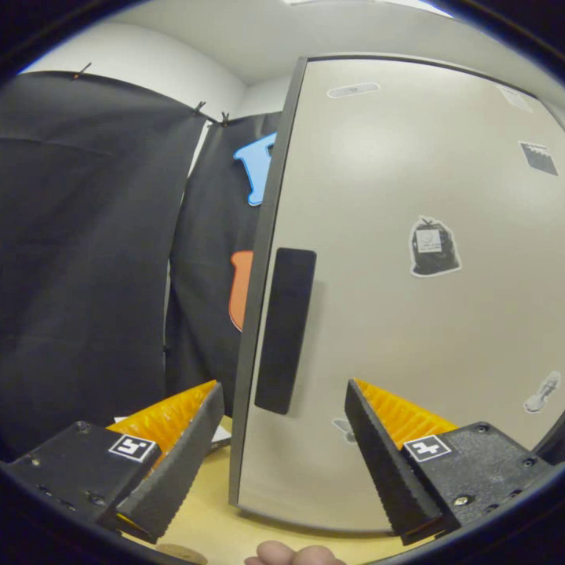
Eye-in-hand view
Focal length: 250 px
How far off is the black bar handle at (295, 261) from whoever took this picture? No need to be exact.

Approximately 0.19 m.

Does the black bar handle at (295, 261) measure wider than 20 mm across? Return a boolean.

true

